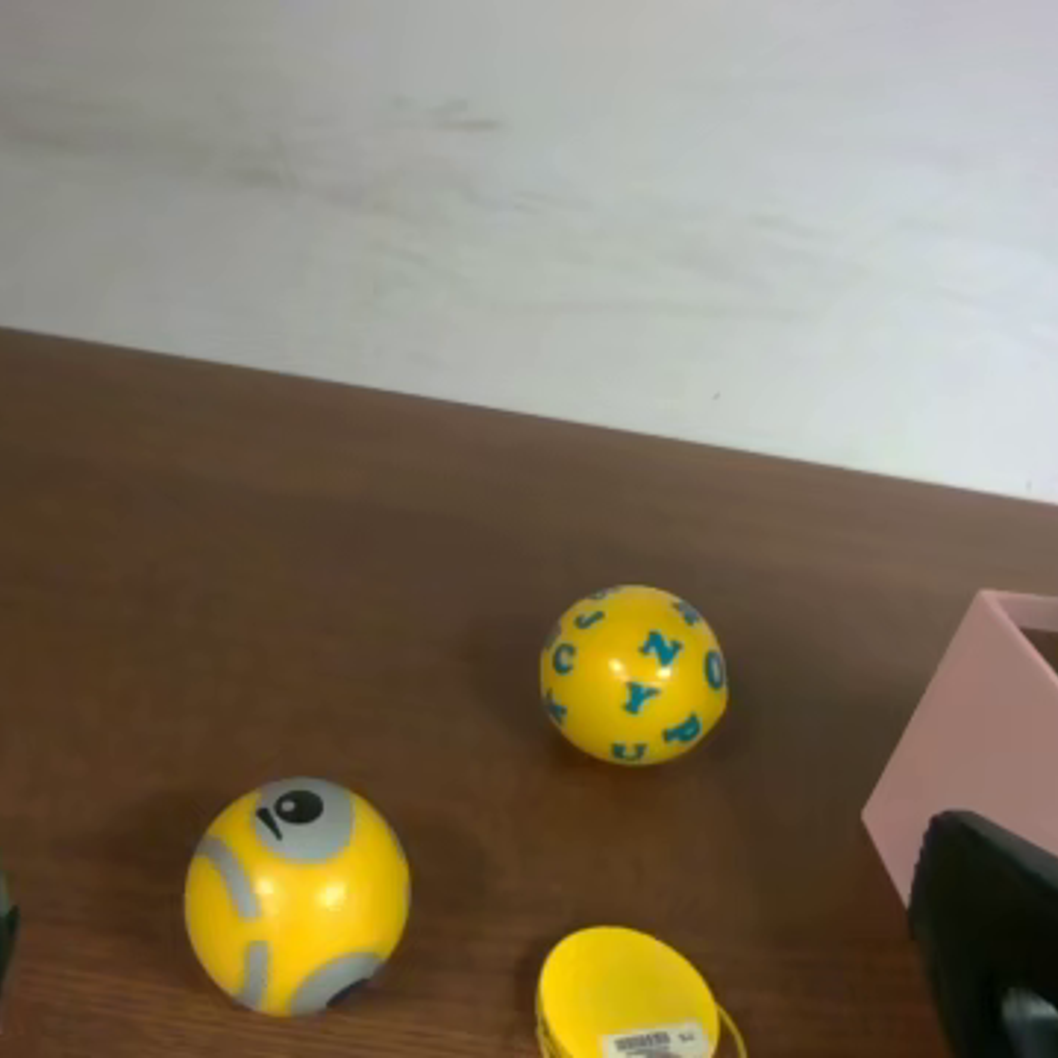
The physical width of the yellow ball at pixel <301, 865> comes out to 5.5 cm.
